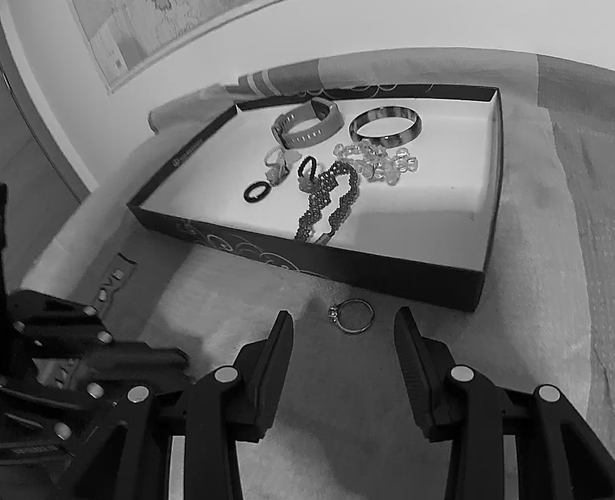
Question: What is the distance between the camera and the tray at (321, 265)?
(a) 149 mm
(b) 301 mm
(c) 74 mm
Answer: (a) 149 mm

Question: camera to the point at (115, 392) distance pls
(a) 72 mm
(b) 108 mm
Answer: (b) 108 mm

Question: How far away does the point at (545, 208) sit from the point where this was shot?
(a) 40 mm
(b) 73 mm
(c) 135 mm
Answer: (c) 135 mm

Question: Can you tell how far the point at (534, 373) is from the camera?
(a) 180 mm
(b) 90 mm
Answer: (b) 90 mm

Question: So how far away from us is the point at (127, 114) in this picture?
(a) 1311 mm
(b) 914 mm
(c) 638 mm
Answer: (c) 638 mm

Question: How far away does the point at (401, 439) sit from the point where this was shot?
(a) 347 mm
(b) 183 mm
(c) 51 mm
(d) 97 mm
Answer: (d) 97 mm

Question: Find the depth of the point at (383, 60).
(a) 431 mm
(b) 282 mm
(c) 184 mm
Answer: (b) 282 mm

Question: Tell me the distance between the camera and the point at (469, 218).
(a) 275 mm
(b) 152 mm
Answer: (b) 152 mm

